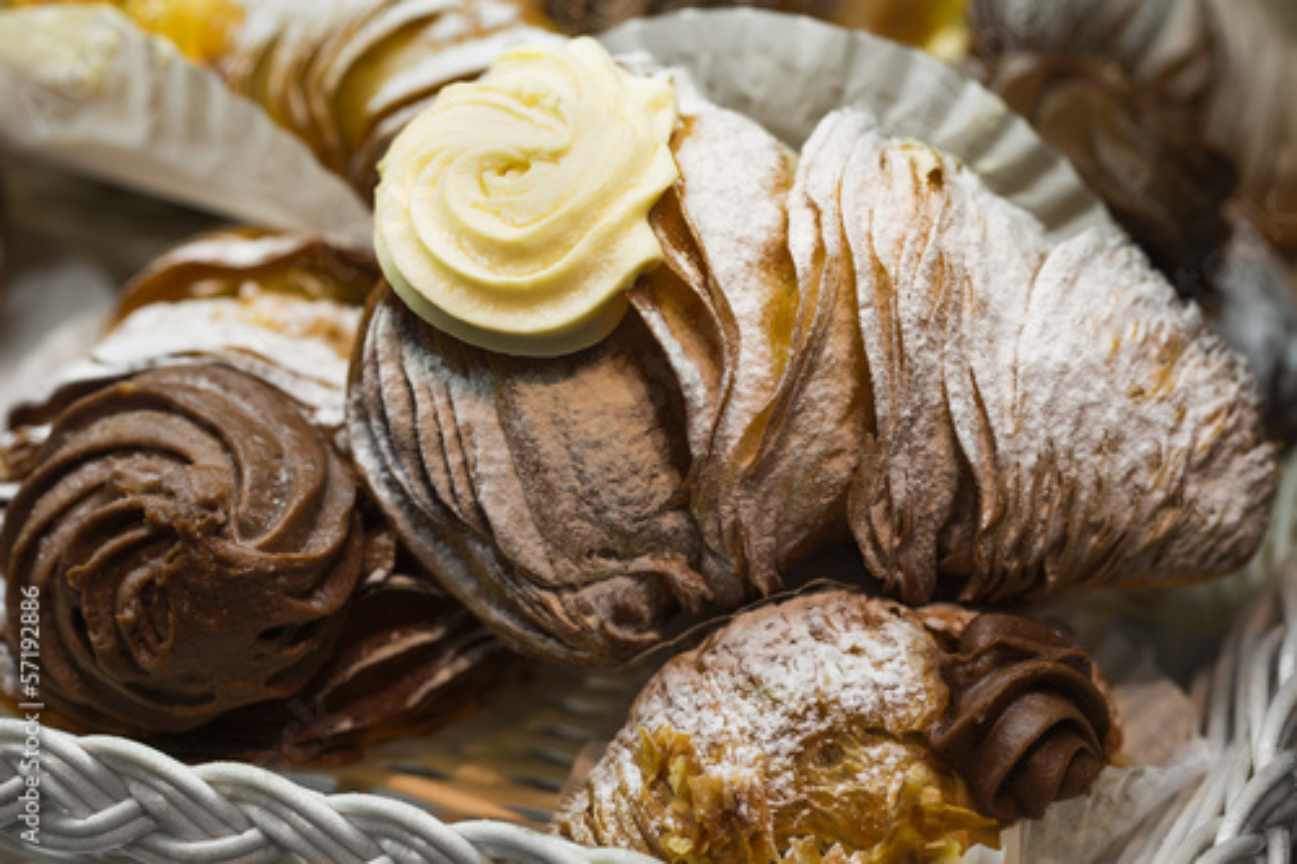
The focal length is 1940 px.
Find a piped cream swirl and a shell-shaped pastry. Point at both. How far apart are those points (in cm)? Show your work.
Piped cream swirl: at (527, 198), depth ~ 24.3 cm
Shell-shaped pastry: at (846, 735), depth ~ 23.5 cm
Gap in the image plane ~ 7.7 cm
Depth gap = 24.3 - 23.5 = 0.8 cm
Straight-line distance = sqrt(gap in the image plane**2 + depth gap**2) = sqrt(7.7**2 + 0.8**2) = 7.7 cm
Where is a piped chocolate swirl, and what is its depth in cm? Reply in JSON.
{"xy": [1023, 717], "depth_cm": 23.0}
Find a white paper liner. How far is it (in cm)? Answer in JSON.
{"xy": [875, 81], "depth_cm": 27.7}
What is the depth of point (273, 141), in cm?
31.8
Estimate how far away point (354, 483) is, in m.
0.263
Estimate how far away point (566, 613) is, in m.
0.249
